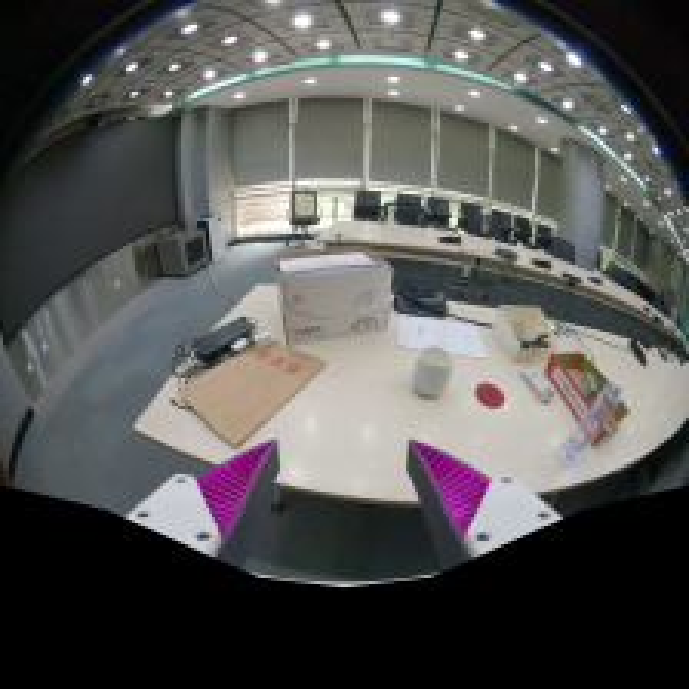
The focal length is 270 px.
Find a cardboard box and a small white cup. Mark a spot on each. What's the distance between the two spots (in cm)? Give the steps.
Cardboard box: at (333, 296), depth ≈ 73.9 cm
Small white cup: at (432, 373), depth ≈ 58.5 cm
Gap across the image ≈ 30.3 cm
Depth gap = 73.9 − 58.5 = 15.4 cm
Straight-line distance = √(gap across the image² + depth gap²) = √(30.3² + 15.4²) = 34.0 cm
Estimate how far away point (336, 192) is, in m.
4.660
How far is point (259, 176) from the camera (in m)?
4.344
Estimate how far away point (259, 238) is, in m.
4.964
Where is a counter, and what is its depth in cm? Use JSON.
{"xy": [370, 416], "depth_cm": 58.3}
